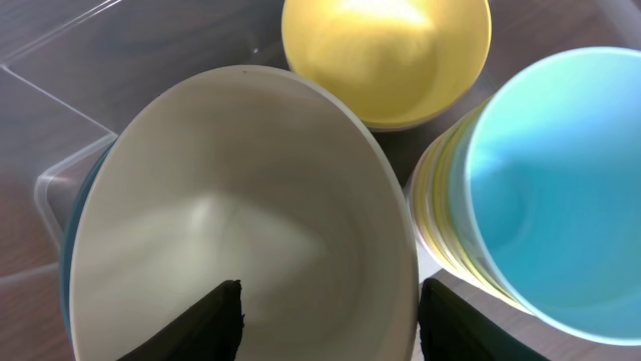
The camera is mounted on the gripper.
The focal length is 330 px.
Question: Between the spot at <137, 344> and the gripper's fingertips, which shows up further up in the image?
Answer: The gripper's fingertips are further up in the image.

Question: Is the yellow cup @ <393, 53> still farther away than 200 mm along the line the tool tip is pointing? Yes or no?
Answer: no

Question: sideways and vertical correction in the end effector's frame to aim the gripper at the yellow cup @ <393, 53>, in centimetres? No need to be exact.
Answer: In the gripper's own frame, pointing the fingers straight at the yellow cup @ <393, 53> calls for a shift of 5 cm to the right and 5 cm up.

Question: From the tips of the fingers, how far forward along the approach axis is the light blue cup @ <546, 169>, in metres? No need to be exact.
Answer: About 0.06 m, forward only.

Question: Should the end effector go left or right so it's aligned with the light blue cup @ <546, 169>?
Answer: Should be right.

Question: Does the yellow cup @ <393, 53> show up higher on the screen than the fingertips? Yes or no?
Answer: Yes.

